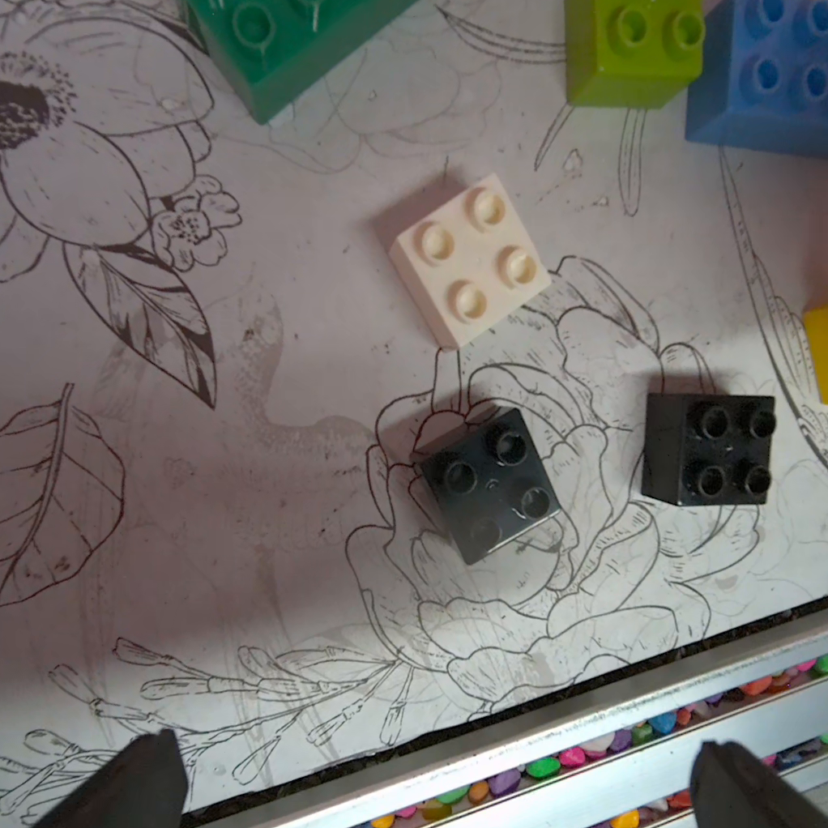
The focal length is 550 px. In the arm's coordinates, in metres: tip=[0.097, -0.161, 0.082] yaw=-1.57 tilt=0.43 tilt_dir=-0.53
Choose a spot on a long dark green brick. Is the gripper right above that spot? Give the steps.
Long dark green brick: at (296, 36)
Going straight down, the gripper lands at: (388, 610)
Offset right in the picture ≈ -0.023 m
Offset up in the picture ≈ 0.141 m
Picture right, in the arm's axes = (cos(yaw), sin(yaw)) = (cos(-1.57), sin(-1.57)) = (0.001, -1.000)
Picture up, in the arm's axes = (-sin(yaw), cos(yaw)) = (1.000, 0.001)
Move = offset right · picture right + offset up · picture up = -0.023 · (0.001, -1.000) + 0.141 · (1.000, 0.001) = (0.141, 0.023) m
Goal = tip + move = (0.097, -0.161) + (0.141, 0.023) = (0.238, -0.138) m
Distance to move = √(0.141² + 0.023²) = 0.143 m
Lined up (within 0.02 m)? 0.143 ≥ 0.02, so no
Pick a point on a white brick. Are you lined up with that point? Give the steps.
White brick: at (468, 260)
Going straight down, the gripper lands at: (388, 610)
Offset right in the picture ≈ 0.019 m
Offset up in the picture ≈ 0.095 m
Picture right, in the arm's axes = (cos(yaw), sin(yaw)) = (cos(-1.57), sin(-1.57)) = (0.001, -1.000)
Picture up, in the arm's axes = (-sin(yaw), cos(yaw)) = (1.000, 0.001)
Move = offset right · picture right + offset up · picture up = 0.019 · (0.001, -1.000) + 0.095 · (1.000, 0.001) = (0.095, -0.019) m
Goal = tip + move = (0.097, -0.161) + (0.095, -0.019) = (0.192, -0.180) m
Distance to move = √(0.095² + (-0.019)²) = 0.097 m
Lined up (within 0.02 m)? 0.097 ≥ 0.02, so no
